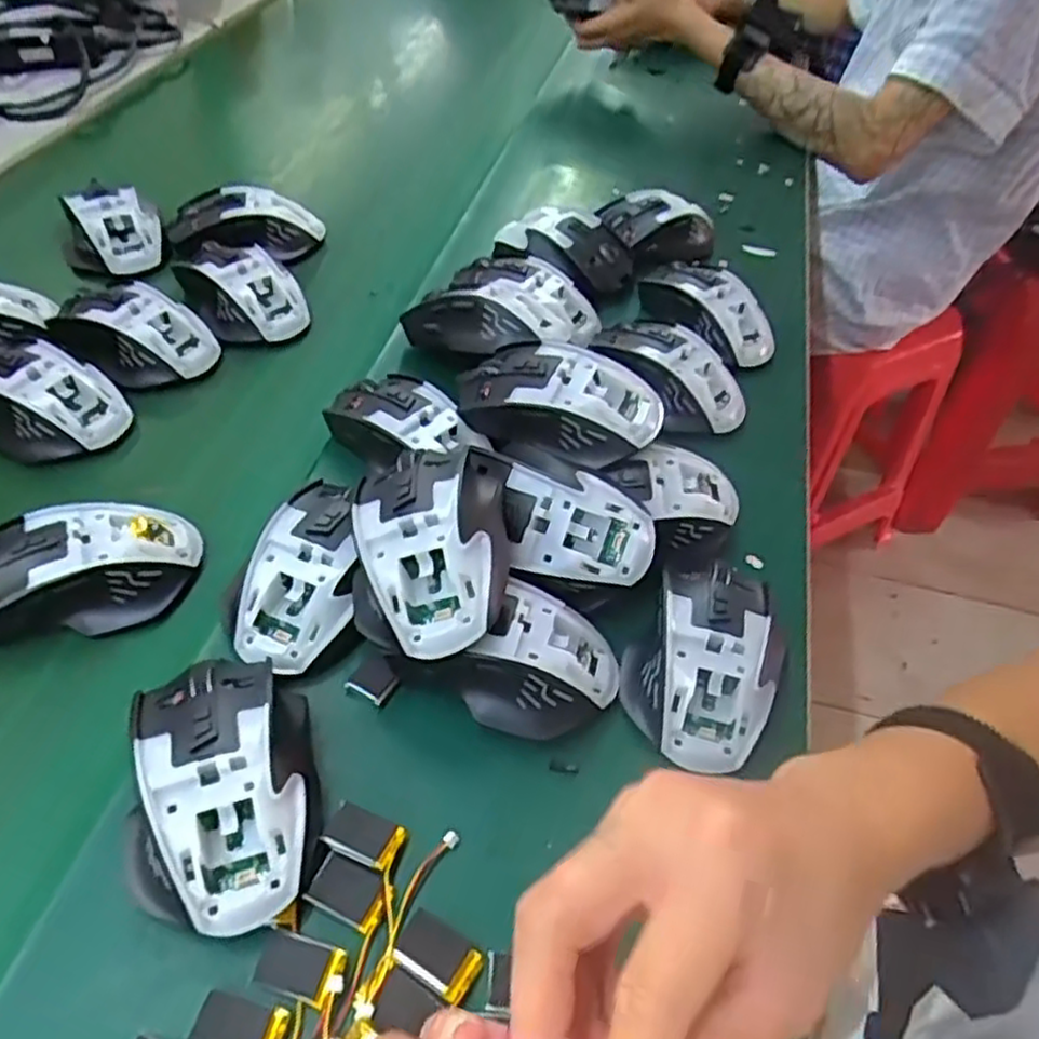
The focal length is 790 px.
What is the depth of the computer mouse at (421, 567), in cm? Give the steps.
Opposite edges: (427, 453), (427, 663)
Physical size ≈ 10.0 cm
Size in pixels = 663 - 453 = 210 px
Depth = focal length · physical size / size in pixels = 790 · 10.0 / 210 = 37.6 cm
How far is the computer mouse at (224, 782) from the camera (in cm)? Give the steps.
Opposite edges: (221, 658), (221, 939)
Physical size ≈ 11.6 cm
Size in pixels = 939 - 658 = 281 px
Depth = focal length · physical size / size in pixels = 790 · 11.6 / 281 = 32.6 cm
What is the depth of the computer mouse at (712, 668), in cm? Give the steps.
Opposite edges: (713, 562), (712, 774)
Physical size ≈ 10.4 cm
Size in pixels = √((713 - 712)² + (774 - 562)²) = 212 px
Depth = focal length · physical size / size in pixels = 790 · 10.4 / 212 = 38.8 cm
